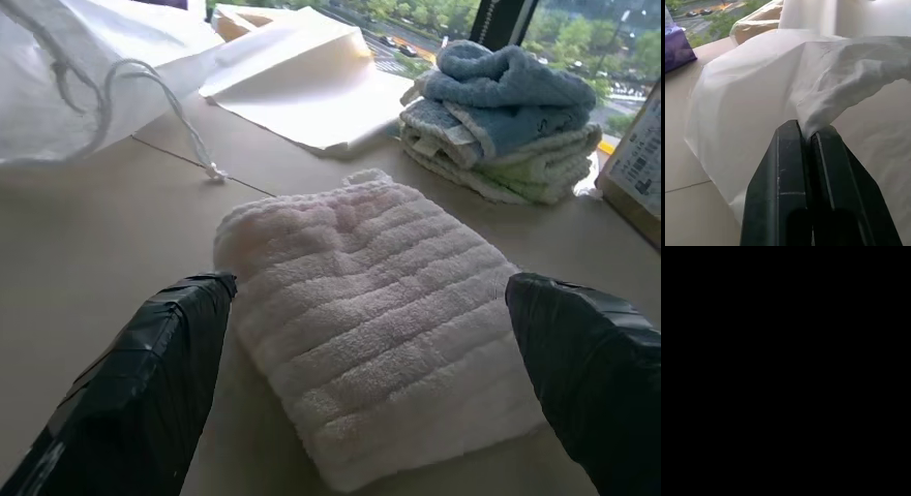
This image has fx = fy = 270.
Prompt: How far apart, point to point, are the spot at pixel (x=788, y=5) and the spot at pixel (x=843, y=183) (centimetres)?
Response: 34.3cm

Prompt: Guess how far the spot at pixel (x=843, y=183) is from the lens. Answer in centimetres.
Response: 6.4cm

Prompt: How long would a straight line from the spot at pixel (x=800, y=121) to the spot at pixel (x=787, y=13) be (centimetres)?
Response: 30.2cm

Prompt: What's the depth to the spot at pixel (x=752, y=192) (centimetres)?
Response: 6.5cm

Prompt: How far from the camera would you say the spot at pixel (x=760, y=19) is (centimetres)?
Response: 38.0cm

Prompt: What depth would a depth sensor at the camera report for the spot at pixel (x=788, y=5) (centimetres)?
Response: 35.7cm

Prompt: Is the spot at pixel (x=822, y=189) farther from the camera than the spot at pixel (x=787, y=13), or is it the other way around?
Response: the spot at pixel (x=787, y=13)

